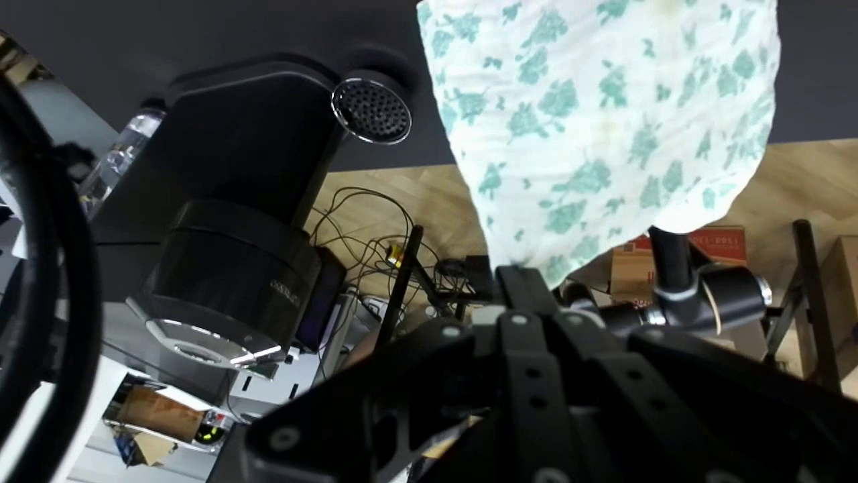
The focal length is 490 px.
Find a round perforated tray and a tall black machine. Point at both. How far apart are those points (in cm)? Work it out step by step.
Round perforated tray: pixel (373, 111), depth ≈ 53.5 cm
Tall black machine: pixel (227, 221), depth ≈ 41.2 cm
Offset across the image ≈ 16.5 cm
Depth offset = 53.5 − 41.2 = 12.3 cm
Distance = √(offset across the image² + depth offset²) = √(16.5² + 12.3²) = 20.6 cm
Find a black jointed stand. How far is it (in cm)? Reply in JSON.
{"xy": [734, 295], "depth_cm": 30.2}
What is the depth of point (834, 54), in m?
0.397
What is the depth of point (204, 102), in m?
0.583
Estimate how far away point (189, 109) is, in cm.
59.1
